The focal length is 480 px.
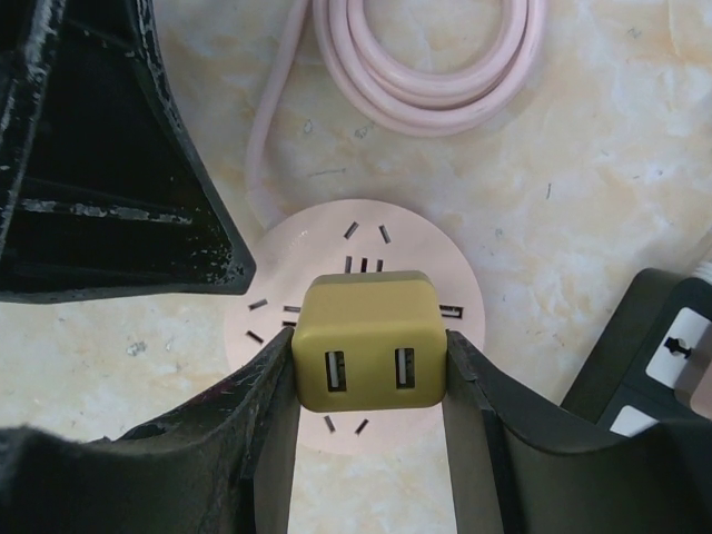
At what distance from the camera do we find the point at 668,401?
0.657 ft

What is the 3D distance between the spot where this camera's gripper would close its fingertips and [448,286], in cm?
5.9

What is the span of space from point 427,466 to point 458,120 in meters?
0.165

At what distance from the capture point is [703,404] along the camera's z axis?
0.595ft

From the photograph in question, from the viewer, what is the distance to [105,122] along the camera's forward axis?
4.67 inches

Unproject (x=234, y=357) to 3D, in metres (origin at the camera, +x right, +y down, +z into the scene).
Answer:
(-0.049, 0.037, 0.200)

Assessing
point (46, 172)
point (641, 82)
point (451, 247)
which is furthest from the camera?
point (641, 82)

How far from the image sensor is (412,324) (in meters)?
0.121

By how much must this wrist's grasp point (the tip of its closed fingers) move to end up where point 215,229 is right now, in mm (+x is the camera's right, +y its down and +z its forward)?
(-50, -33, 4)

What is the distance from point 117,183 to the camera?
0.128 meters

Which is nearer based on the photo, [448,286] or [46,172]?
[46,172]

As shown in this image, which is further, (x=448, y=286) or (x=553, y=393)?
(x=553, y=393)

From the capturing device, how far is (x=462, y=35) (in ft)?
0.700

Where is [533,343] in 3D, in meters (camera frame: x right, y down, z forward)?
(0.087, 0.037, 0.229)

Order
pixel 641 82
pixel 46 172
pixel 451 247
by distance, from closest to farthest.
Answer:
1. pixel 46 172
2. pixel 451 247
3. pixel 641 82

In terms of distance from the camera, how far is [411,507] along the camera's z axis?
0.780ft

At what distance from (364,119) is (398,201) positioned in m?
0.040

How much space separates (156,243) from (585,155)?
18.8cm

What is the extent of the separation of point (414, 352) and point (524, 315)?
12.6cm

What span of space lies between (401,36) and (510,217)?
0.096 m

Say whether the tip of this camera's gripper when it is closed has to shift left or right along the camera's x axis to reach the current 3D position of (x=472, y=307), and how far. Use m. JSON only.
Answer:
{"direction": "right", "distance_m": 0.041}

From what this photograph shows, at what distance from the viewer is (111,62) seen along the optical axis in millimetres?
113

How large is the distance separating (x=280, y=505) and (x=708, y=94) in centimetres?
25.4

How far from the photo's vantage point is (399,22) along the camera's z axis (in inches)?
8.38

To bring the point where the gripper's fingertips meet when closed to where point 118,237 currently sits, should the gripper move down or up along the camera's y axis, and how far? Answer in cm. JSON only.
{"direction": "up", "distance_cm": 2.9}

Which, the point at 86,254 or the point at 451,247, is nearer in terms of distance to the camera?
the point at 86,254

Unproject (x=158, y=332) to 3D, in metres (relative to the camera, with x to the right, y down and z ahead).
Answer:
(-0.090, 0.030, 0.228)
